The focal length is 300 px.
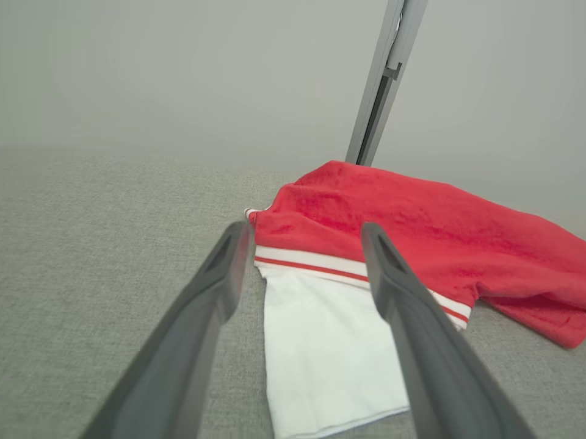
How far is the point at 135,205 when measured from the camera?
0.28 metres

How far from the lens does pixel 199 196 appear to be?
31.0 centimetres

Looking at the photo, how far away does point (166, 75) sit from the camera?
587mm

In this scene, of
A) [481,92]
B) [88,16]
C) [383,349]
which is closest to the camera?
[383,349]

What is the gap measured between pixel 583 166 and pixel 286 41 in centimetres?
82.2

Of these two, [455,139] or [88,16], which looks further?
[455,139]

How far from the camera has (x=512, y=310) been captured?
22.3 centimetres

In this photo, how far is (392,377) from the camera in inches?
6.93

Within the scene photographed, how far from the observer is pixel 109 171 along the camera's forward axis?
335 mm

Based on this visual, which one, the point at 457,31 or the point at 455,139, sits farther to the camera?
the point at 455,139

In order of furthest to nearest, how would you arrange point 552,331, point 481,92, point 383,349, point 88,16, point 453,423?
point 481,92 > point 88,16 > point 552,331 > point 383,349 > point 453,423

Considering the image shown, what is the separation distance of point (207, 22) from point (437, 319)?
635 mm

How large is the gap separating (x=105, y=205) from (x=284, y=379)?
221 millimetres

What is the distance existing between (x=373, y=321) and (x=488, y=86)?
65.8 centimetres

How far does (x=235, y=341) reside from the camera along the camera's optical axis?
0.18 metres

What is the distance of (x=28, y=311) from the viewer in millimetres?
185

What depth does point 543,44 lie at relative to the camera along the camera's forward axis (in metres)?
0.56

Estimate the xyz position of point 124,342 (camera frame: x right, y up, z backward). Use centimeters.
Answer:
(-9.6, -7.1, -17.6)

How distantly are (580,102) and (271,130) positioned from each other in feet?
2.38

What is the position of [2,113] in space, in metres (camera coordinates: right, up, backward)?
(-0.597, 0.217, -0.618)

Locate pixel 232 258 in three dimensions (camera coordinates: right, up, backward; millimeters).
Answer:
(-17, -11, -87)

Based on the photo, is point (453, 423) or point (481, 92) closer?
point (453, 423)

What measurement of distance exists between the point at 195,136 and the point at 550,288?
648 mm
